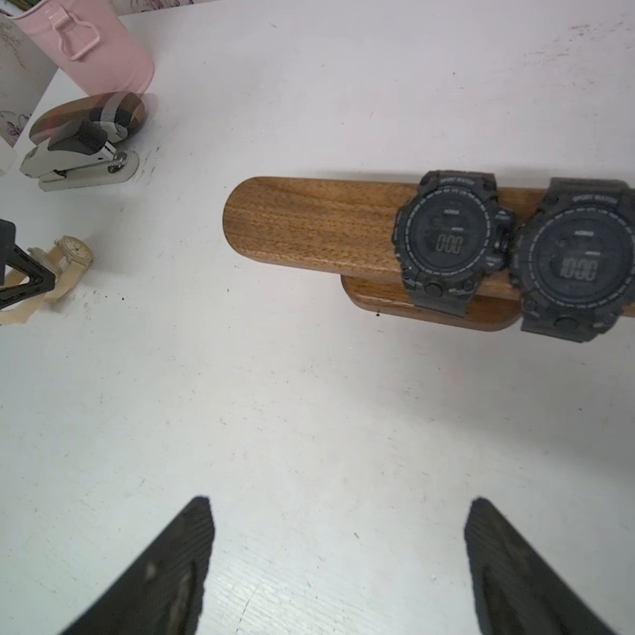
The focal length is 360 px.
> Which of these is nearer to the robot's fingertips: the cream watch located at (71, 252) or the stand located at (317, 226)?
the stand
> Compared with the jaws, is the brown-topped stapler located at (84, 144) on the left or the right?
left
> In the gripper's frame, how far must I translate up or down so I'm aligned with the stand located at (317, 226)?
1.6 inches up
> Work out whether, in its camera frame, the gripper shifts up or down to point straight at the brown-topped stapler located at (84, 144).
up
